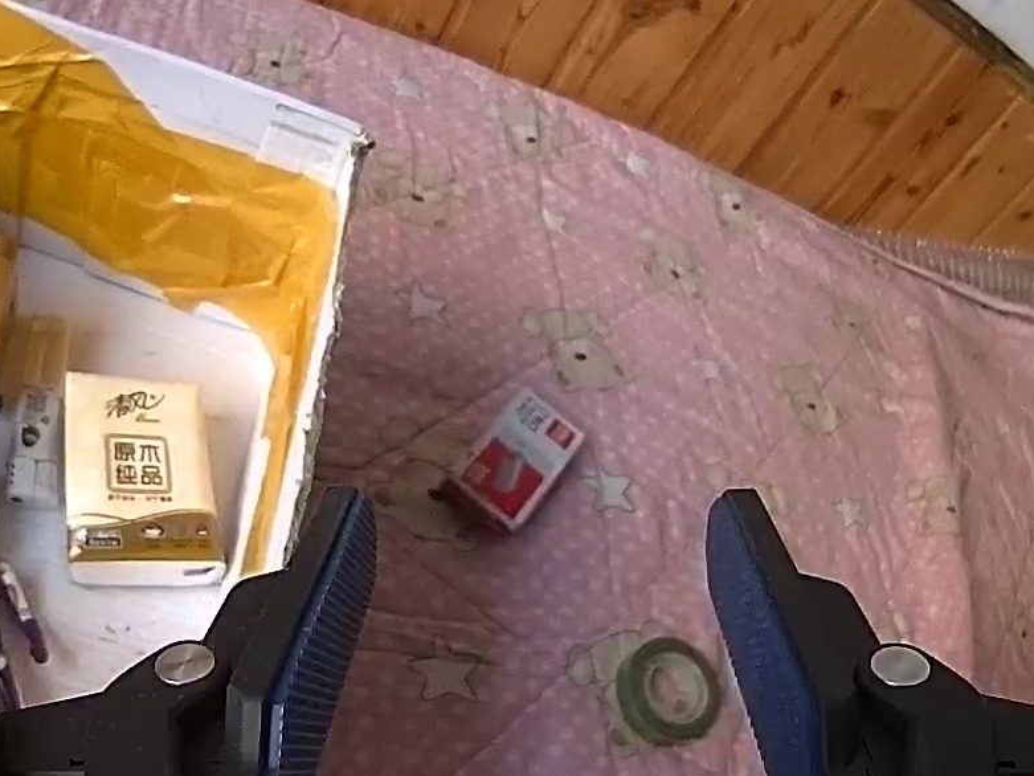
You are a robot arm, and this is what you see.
Input: If the tissue pack were nudged toward the picture's centre line, which way would it travel, right or left?
Output: right
Input: Suppose the tissue pack gets nudged to the left in the picture; would it end up more centred?
Output: no
